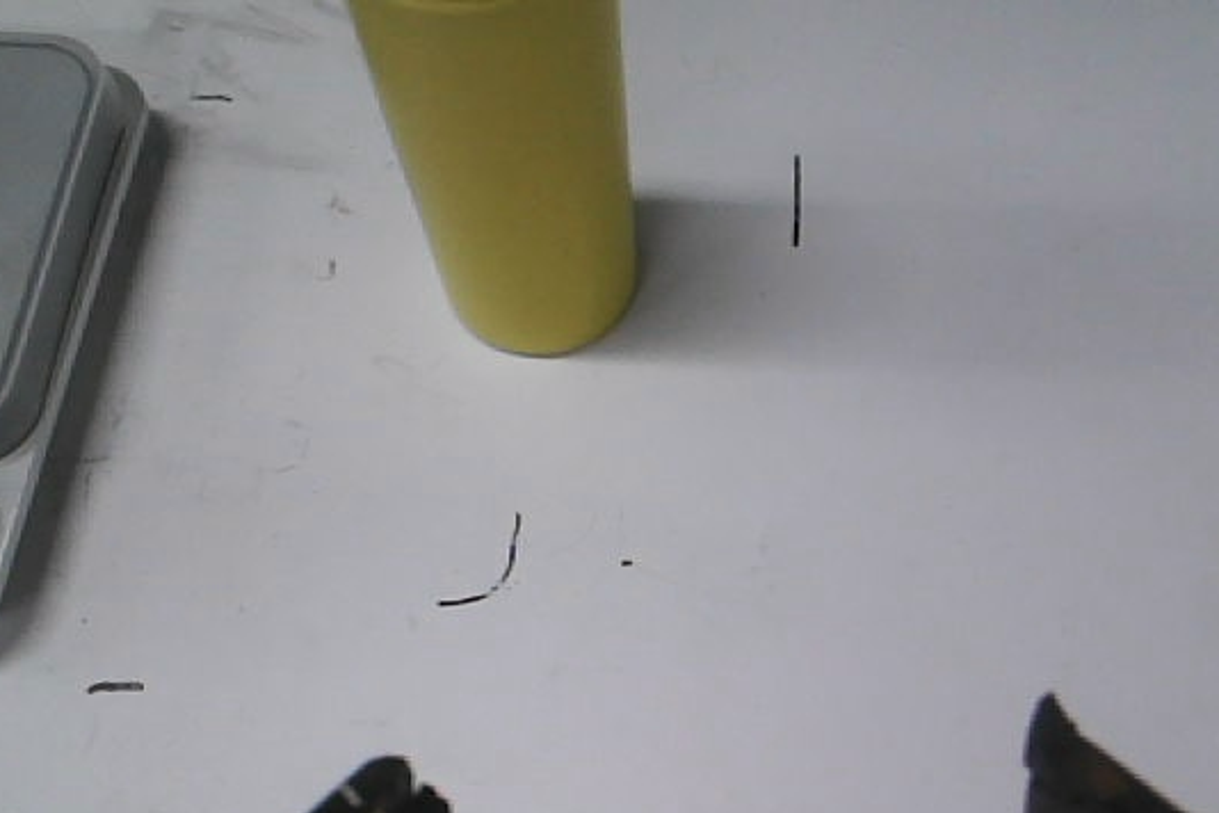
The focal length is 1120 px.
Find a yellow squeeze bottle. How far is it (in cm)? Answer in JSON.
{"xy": [498, 90], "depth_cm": 26.0}
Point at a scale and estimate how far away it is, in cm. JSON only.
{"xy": [62, 115], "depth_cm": 35.1}
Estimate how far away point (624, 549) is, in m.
0.341
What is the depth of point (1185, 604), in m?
0.337
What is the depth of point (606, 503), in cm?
34.7
